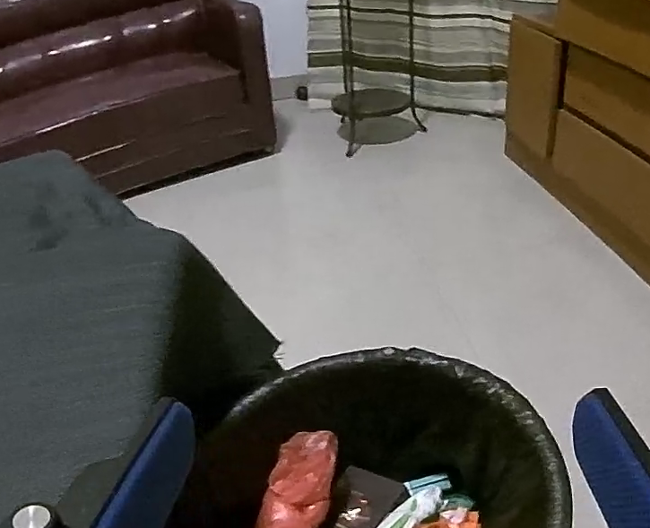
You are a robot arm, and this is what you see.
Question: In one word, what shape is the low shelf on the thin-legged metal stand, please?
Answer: Round

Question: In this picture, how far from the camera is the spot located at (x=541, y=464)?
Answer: 28.5 centimeters.

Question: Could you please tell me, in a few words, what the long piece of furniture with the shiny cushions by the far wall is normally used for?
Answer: Sitting on

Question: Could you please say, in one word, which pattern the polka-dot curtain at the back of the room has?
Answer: Striped

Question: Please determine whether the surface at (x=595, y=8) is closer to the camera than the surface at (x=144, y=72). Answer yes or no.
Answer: Yes.

